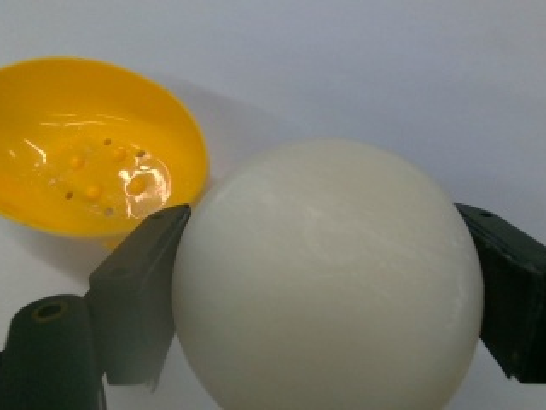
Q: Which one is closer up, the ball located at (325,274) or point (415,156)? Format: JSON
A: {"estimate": "ball located at (325,274)"}
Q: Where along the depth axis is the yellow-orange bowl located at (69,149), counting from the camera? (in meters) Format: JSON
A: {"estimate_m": 0.192}
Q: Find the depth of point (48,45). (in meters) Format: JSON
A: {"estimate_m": 0.256}
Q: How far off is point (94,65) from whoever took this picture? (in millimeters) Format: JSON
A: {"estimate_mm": 172}
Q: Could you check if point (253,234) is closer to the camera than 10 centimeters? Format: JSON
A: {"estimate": true}
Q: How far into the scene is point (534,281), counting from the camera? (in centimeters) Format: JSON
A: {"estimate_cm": 6.6}
